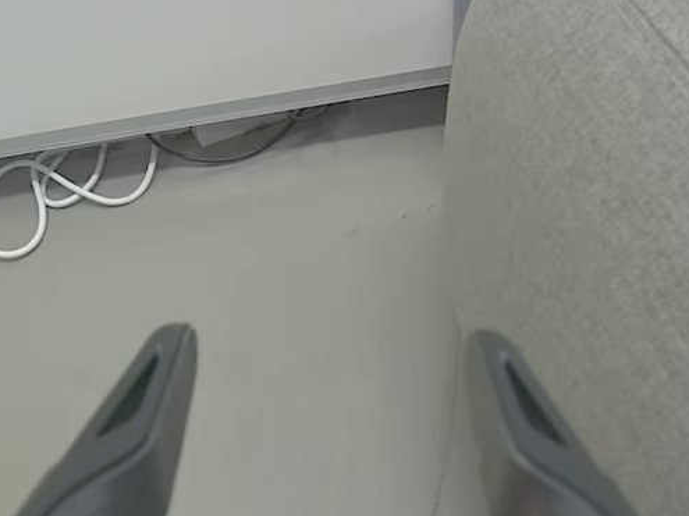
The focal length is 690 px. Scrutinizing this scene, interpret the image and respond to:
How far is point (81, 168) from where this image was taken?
0.746 m

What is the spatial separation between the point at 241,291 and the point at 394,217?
0.164m

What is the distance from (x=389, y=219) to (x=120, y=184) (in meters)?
0.294

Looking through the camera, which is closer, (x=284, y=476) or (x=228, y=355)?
(x=284, y=476)

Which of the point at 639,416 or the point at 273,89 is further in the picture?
the point at 273,89

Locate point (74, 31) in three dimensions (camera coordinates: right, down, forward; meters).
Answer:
(-0.238, -0.198, 0.606)

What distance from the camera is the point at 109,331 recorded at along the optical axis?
587 mm

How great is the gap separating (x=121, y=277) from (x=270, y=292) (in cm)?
14.7

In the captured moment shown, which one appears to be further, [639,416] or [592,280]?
[592,280]

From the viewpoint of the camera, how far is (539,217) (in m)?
0.237

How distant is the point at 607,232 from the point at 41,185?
672 mm

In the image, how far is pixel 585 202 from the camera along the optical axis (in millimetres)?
208

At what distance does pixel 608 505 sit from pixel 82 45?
643mm

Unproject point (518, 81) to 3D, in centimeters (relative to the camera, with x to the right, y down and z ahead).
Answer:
(6.6, -6.7, 26.6)

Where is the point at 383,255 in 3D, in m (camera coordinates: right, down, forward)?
(0.035, -0.001, 0.623)

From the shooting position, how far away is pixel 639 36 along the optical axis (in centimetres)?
21.1

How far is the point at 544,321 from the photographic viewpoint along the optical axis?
0.229 m

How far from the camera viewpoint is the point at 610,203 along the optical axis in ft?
0.643

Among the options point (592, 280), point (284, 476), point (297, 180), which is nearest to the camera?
point (592, 280)

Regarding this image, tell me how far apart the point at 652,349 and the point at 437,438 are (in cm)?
33.6

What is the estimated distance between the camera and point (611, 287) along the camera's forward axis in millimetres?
189

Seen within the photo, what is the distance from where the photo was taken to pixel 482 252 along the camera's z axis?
308mm

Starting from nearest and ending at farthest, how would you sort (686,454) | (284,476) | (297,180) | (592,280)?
(686,454), (592,280), (284,476), (297,180)
